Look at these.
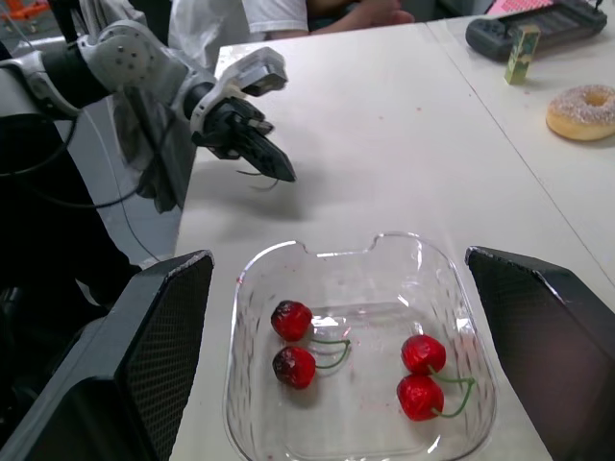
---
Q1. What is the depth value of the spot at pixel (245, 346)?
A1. 26.7 centimeters

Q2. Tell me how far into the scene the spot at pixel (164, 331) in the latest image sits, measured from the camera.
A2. 6.8 centimeters

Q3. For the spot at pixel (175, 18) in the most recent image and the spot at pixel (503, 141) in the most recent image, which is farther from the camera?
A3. the spot at pixel (175, 18) in the most recent image

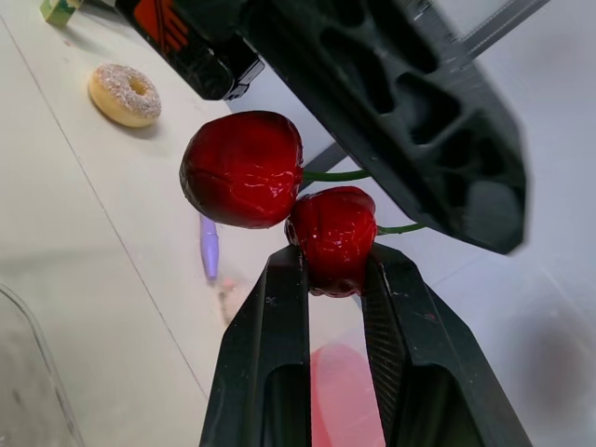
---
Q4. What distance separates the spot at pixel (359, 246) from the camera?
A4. 8.6 centimeters

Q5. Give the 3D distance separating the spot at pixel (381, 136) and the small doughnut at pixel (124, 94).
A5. 39.8 centimeters

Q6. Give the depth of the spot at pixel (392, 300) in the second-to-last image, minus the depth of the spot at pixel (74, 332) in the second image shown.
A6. 7.6 centimeters

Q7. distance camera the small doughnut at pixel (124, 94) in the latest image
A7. 38.7 centimeters

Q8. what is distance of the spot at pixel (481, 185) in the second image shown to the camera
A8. 6.9 centimeters

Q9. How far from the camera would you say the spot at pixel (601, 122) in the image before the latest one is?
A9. 41.1 centimeters

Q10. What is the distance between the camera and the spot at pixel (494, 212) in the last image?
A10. 7.4 centimeters

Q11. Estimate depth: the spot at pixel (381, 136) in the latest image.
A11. 6.6 centimeters

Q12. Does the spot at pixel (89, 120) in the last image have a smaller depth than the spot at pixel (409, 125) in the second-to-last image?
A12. yes

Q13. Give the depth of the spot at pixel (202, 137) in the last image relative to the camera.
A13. 8.1 centimeters

